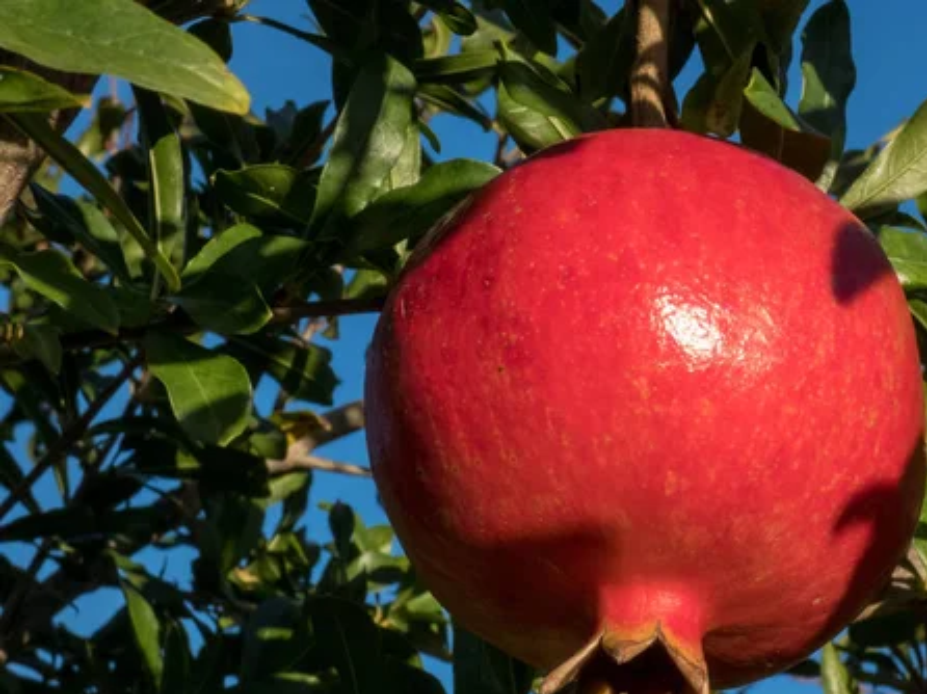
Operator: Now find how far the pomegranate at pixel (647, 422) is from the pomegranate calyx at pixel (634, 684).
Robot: roughly 6.2 cm
